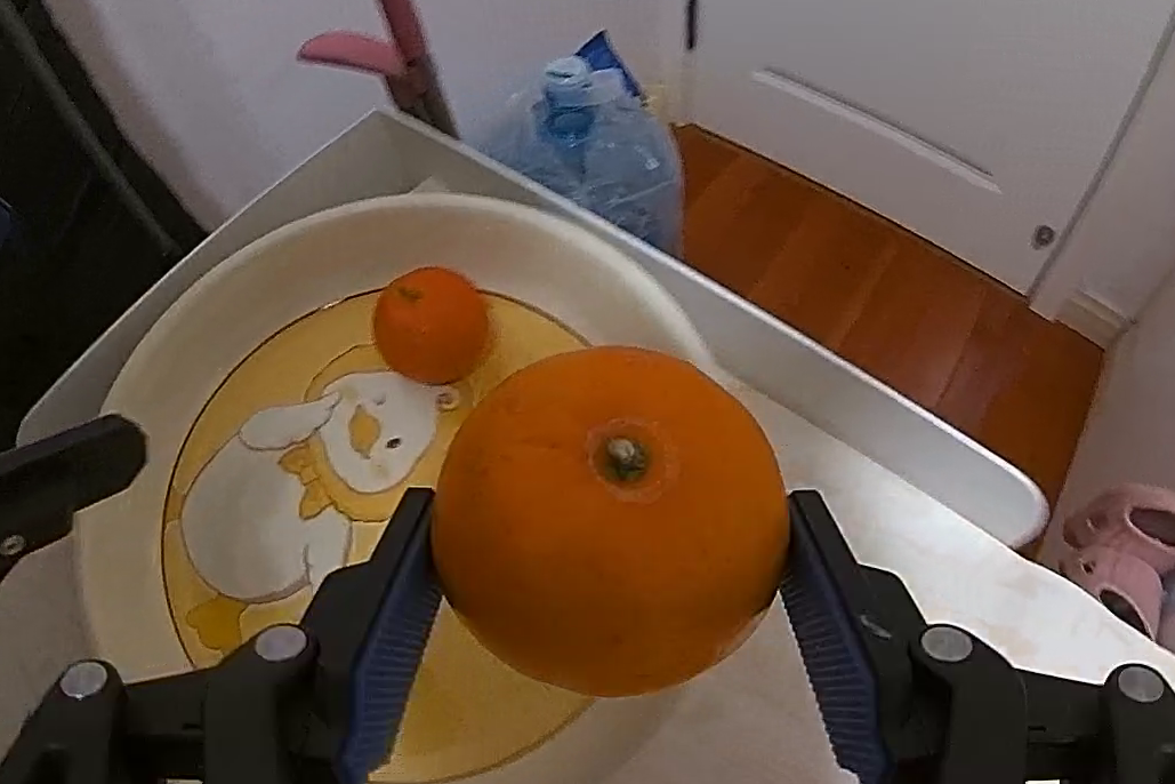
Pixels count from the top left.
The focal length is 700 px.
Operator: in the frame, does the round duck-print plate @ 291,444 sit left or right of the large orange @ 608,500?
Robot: Left
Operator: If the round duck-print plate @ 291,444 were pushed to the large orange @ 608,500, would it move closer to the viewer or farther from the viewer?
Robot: Closer
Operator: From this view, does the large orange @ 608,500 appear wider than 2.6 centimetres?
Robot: Yes
